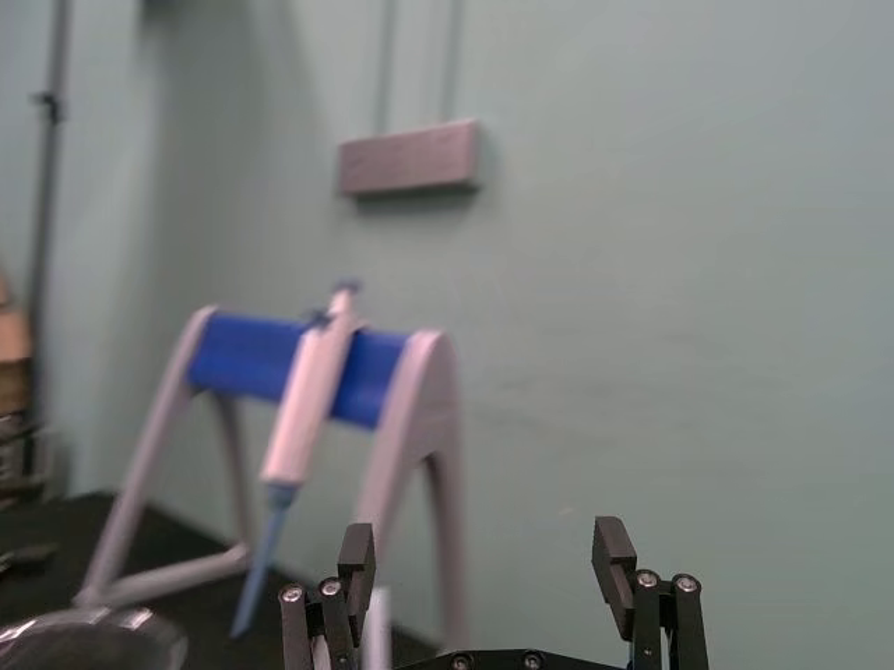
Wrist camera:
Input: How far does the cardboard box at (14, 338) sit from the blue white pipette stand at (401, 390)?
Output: roughly 1670 mm
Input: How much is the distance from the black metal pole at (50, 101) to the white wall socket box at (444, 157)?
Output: roughly 732 mm
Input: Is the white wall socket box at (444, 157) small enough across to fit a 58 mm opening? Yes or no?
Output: no
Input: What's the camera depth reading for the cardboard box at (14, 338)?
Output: roughly 1519 mm
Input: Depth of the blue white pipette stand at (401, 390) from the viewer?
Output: roughly 347 mm
